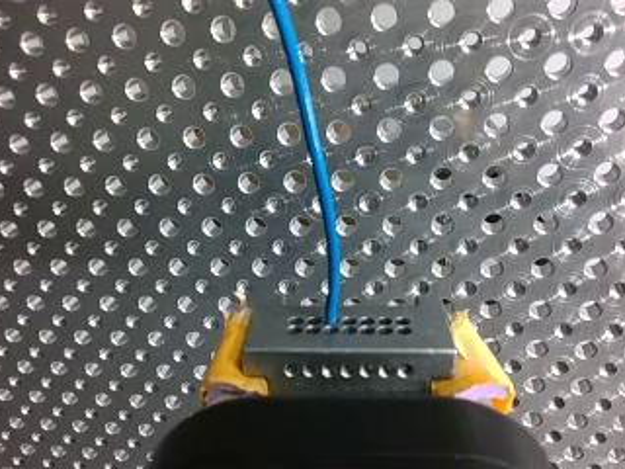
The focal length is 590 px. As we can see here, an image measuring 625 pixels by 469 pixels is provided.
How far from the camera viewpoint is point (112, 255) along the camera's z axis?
10.96 inches

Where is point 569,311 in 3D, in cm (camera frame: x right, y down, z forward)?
(10.8, 3.3, 24.3)

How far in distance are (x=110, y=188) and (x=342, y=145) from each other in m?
0.11

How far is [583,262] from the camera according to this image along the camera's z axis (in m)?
0.23

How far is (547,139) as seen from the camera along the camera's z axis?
0.22m

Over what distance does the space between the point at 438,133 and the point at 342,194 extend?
0.150 ft

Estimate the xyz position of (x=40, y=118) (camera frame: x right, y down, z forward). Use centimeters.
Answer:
(-11.4, -4.9, 25.5)

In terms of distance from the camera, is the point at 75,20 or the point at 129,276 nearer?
the point at 75,20

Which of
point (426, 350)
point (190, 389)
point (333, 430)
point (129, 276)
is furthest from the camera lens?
point (190, 389)

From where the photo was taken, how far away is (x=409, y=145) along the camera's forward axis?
0.23 meters

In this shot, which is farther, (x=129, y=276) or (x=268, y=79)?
(x=129, y=276)

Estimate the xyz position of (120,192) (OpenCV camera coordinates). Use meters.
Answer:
(-0.085, -0.018, 0.265)

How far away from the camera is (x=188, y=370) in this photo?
0.30m

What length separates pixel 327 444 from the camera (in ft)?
0.27

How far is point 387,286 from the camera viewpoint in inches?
10.06

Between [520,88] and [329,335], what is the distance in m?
0.13

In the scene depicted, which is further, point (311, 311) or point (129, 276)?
point (129, 276)

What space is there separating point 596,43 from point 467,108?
4.7 centimetres

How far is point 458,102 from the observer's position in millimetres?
217

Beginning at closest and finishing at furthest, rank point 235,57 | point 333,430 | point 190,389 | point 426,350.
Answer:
point 333,430 → point 426,350 → point 235,57 → point 190,389

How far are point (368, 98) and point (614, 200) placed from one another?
0.10m

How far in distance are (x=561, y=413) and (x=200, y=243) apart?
0.18 metres

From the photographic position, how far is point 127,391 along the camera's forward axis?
31.4cm
